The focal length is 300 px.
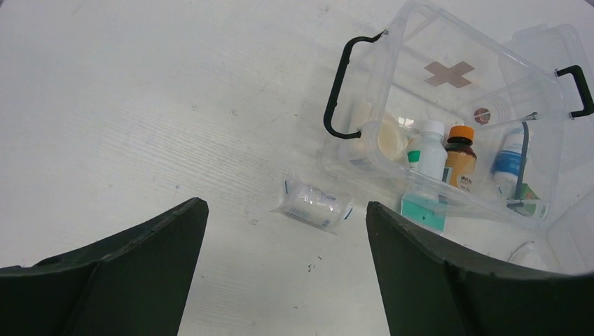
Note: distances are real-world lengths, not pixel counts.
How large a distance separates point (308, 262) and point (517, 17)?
1.701 feet

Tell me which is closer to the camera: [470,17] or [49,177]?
[49,177]

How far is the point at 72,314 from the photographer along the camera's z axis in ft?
0.203

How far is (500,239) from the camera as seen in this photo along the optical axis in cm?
43.4

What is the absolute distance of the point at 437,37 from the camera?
0.305 m

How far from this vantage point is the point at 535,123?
0.353m

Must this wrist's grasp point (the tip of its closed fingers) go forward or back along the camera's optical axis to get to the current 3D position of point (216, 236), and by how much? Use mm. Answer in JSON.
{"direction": "forward", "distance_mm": 165}

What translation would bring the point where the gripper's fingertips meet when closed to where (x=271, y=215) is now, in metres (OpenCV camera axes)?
(-0.021, 0.032, 0.185)

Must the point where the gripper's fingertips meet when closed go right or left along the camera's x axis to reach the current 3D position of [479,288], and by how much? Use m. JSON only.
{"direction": "right", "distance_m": 0.040}

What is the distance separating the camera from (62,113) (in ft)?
0.925

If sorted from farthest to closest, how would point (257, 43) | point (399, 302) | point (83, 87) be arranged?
point (257, 43) → point (83, 87) → point (399, 302)

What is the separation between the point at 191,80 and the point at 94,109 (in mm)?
97

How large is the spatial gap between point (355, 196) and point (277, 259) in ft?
0.390

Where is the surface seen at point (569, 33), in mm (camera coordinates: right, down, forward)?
(477, -242, 523)

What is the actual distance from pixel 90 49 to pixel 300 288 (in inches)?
12.91

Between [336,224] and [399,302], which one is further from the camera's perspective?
[336,224]

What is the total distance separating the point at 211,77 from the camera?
1.077ft

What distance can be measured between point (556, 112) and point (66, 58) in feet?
1.640

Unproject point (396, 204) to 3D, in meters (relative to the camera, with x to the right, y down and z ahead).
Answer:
(0.127, 0.042, 0.383)

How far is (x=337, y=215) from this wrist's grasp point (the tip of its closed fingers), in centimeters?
18.6

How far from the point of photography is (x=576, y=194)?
0.492 m

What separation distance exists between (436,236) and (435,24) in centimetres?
27.1

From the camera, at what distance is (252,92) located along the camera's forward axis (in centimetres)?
34.1

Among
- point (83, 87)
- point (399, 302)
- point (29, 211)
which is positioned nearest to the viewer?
point (399, 302)

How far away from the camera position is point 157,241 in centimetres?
9.8

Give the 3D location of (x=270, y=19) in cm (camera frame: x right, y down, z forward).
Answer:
(-3.0, -17.9, 35.6)

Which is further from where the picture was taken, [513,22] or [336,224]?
[513,22]
